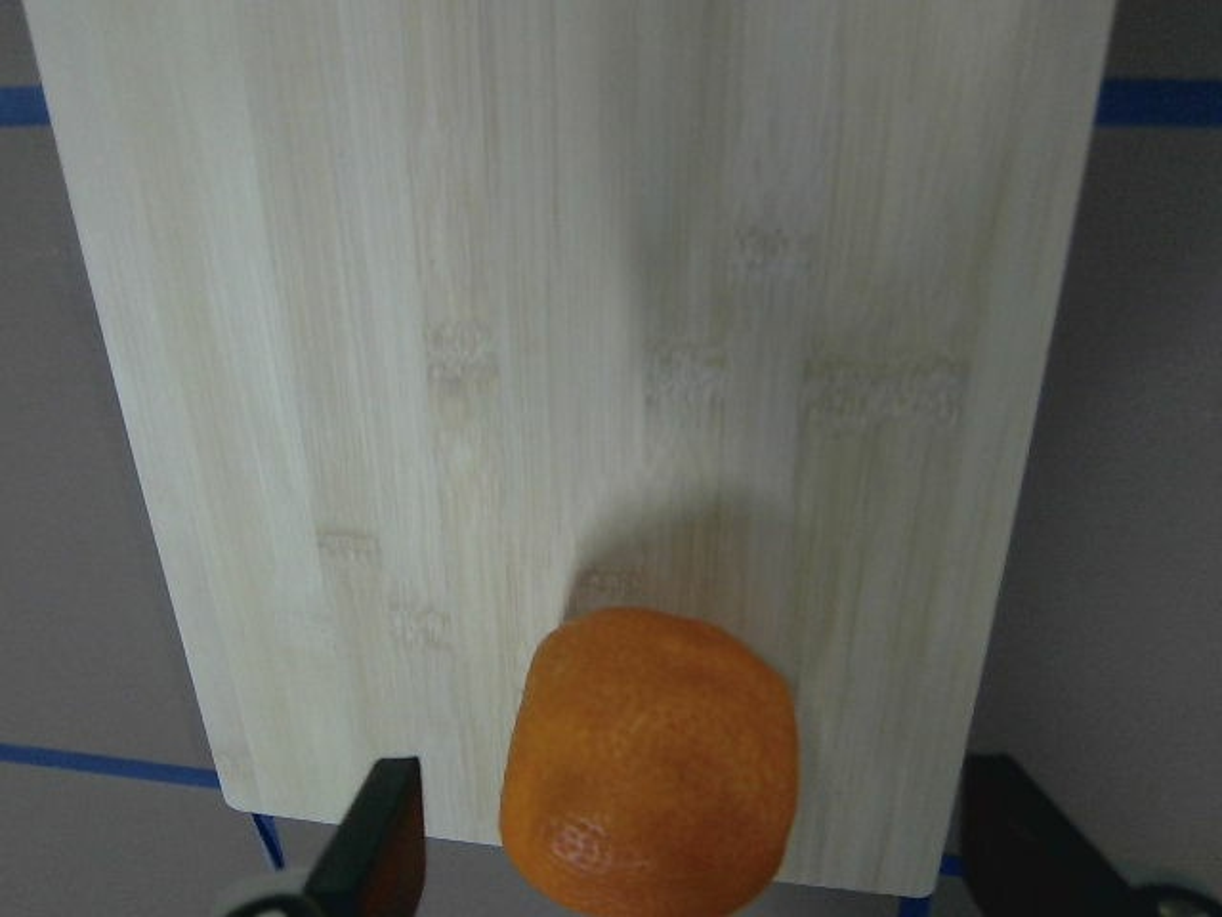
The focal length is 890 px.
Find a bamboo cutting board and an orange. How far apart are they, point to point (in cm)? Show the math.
Bamboo cutting board: at (520, 314), depth ≈ 21.5 cm
Orange: at (652, 788), depth ≈ 19.6 cm
Difference across the image ≈ 11.2 cm
Depth difference = 21.5 - 19.6 = 1.9 cm
Straight-line distance = sqrt(difference across the image^2 + depth difference^2) = sqrt(11.2^2 + 1.9^2) = 11.4 cm
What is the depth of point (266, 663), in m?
0.280
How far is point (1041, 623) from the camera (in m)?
0.246
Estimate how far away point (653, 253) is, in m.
0.203
